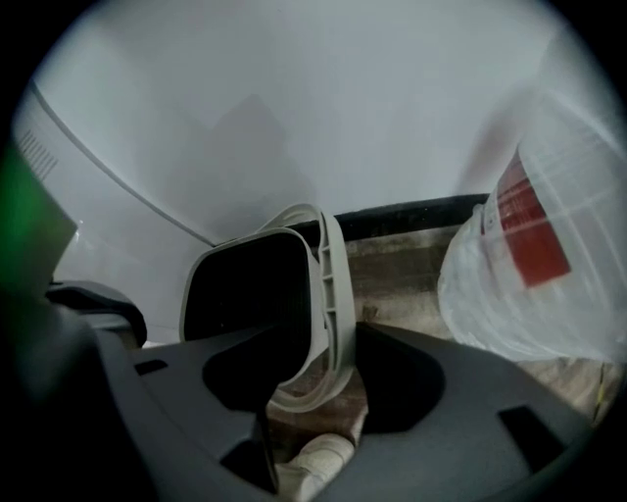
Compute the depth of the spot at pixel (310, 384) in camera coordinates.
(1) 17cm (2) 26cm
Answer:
(2) 26cm
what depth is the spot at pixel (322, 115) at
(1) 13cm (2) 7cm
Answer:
(1) 13cm
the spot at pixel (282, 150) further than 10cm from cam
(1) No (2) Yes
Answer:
(2) Yes
